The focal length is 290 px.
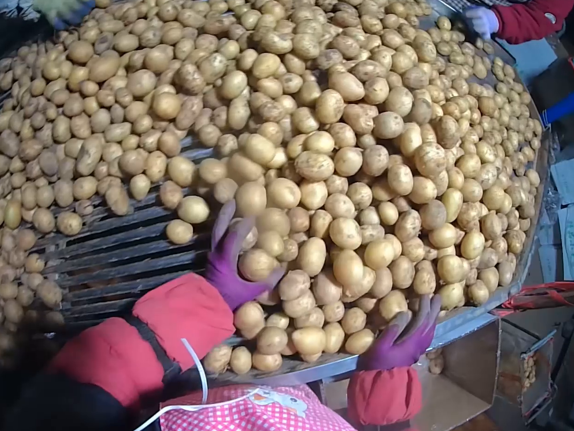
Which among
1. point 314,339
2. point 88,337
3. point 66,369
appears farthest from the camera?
point 314,339

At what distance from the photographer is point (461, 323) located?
0.442 m

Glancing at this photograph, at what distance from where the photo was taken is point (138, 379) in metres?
0.263

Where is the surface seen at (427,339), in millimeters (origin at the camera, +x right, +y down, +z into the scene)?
(231, 187, 382)

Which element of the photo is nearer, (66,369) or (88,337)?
(66,369)

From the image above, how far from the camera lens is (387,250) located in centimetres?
38.7

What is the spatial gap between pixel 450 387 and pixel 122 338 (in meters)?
0.750

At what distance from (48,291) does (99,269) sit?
0.117 metres

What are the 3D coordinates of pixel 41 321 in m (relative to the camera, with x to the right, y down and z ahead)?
(-0.470, 0.204, 0.373)

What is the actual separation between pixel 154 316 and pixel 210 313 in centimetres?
7.7

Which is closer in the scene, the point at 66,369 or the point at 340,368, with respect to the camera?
the point at 66,369

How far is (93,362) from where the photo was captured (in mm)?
226

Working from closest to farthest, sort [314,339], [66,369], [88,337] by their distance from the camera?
1. [66,369]
2. [88,337]
3. [314,339]

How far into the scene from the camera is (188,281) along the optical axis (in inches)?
14.97

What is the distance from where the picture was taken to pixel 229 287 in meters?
0.379

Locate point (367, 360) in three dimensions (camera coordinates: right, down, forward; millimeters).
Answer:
(131, 214, 383)

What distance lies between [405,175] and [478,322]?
33.8 centimetres

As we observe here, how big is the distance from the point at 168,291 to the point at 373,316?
1.071ft

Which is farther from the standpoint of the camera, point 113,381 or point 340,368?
point 340,368

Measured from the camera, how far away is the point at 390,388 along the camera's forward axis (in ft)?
1.089

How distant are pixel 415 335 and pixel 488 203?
29.5 centimetres

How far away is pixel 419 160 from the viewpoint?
1.241 ft

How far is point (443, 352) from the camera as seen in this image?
0.675 metres
